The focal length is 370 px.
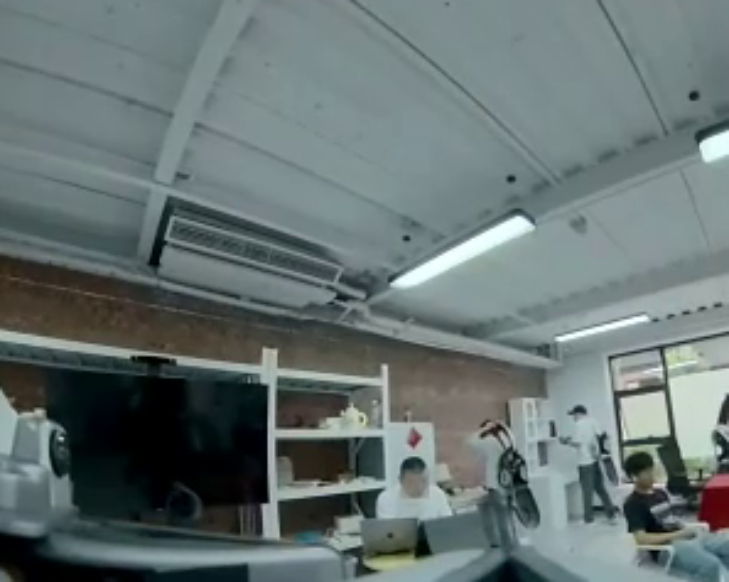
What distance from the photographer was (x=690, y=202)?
1.99 meters

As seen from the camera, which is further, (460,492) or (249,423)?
(460,492)

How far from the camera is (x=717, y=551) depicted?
1143mm

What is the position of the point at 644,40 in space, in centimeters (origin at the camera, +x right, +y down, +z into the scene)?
(106.0, -117.0, 118.4)

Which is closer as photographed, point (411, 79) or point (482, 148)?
point (411, 79)

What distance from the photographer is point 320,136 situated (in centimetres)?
208.3

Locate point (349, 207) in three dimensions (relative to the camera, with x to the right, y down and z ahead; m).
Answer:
(-0.111, -0.566, 2.654)

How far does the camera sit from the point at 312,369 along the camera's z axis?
3.46 m

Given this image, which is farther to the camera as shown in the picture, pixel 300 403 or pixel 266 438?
pixel 300 403

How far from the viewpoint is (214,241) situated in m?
2.62

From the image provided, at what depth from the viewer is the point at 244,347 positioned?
3214 millimetres

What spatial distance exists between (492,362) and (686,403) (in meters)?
2.73

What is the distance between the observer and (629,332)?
415.2 centimetres

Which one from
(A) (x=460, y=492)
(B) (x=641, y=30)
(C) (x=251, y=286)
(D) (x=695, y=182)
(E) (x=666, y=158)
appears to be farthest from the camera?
(A) (x=460, y=492)

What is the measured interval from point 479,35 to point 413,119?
56.0 cm

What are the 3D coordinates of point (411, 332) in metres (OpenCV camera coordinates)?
(0.456, 0.416, 3.780)

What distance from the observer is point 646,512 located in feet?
4.97

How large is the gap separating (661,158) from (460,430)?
3.58m

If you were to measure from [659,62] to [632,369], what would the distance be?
4.09 meters

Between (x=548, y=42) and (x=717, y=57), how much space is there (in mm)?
810

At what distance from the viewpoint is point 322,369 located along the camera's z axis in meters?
3.51

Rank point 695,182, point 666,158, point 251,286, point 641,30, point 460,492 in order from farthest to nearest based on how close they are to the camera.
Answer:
point 460,492 → point 251,286 → point 695,182 → point 666,158 → point 641,30

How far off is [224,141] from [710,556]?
353.8cm
